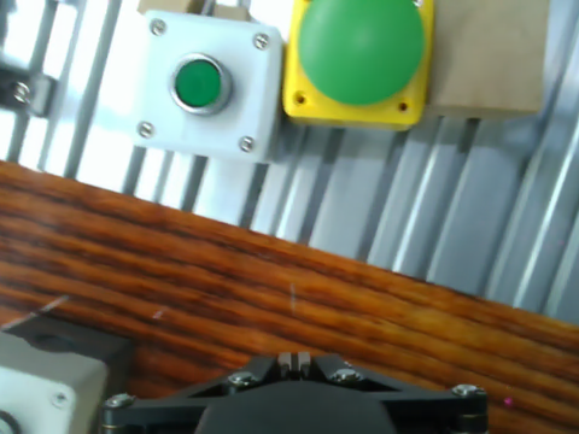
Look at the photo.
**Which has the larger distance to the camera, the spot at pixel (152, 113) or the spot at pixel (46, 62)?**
The farther one is the spot at pixel (46, 62).

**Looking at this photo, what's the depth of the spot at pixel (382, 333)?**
That's 0.351 metres.

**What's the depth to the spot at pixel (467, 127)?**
Roughly 0.337 metres.

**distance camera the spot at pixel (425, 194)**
Its depth is about 0.342 metres.

